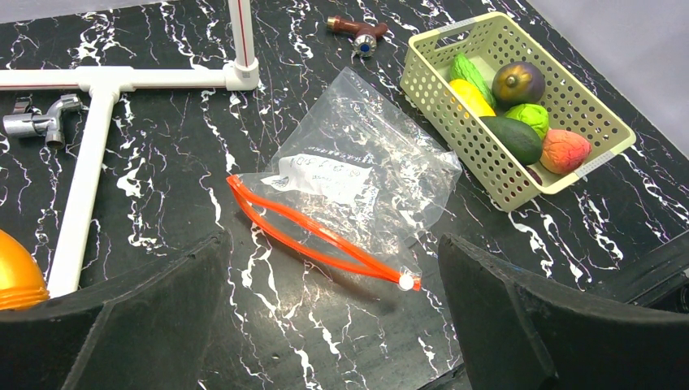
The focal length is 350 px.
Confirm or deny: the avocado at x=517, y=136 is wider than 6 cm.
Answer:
No
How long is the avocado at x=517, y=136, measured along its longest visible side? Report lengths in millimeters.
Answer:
74 mm
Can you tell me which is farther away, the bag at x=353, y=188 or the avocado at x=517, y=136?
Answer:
The avocado
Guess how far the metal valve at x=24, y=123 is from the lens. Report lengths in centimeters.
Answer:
43.0 cm
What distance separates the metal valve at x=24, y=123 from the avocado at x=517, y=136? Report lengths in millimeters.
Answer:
620 mm
